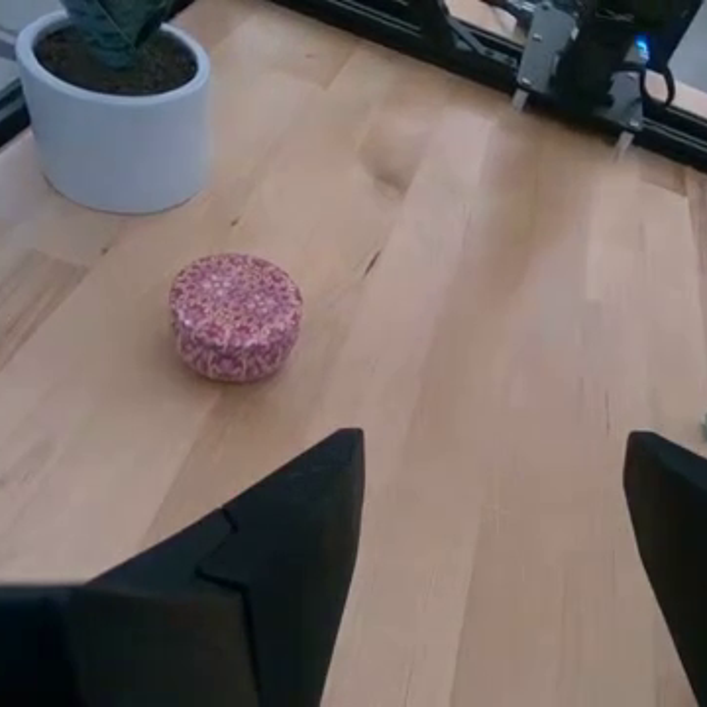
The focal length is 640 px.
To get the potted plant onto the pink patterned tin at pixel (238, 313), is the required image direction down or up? down
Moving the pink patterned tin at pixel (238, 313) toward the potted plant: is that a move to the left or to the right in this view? left
